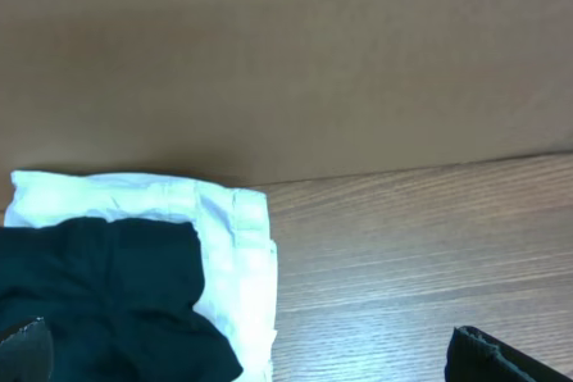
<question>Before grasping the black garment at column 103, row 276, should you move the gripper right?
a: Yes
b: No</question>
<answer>b</answer>
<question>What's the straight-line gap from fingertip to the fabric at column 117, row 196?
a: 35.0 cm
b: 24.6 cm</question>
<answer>a</answer>
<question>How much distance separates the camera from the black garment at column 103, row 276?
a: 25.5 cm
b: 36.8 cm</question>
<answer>b</answer>
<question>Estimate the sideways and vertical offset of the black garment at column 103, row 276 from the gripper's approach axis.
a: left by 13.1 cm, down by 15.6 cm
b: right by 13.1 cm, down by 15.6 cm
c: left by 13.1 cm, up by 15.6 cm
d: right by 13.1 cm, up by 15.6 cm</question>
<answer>a</answer>
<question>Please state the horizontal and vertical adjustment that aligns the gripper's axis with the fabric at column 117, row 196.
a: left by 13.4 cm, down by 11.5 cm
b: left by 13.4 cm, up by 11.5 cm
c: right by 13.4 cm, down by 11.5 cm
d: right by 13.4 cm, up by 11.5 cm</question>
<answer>a</answer>
